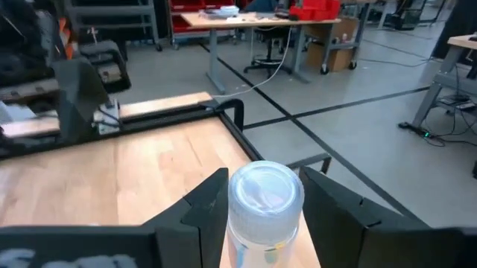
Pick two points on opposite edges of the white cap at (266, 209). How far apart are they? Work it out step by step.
Real size ~ 3.4 cm
Edge pixels: (266, 161), (266, 244)
Size in the image = 244 - 161 = 83 px
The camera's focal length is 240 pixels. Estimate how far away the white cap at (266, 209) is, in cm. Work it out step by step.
Depth = focal length * real size / size in the image = 240 * 3.4 / 83 = 9.8 cm
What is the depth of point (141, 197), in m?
0.484
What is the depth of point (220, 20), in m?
2.535
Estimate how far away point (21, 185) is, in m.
0.498
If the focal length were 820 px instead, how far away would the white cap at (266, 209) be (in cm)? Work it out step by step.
Depth = focal length * real size / size in the image = 820 * 3.4 / 83 = 33.6 cm
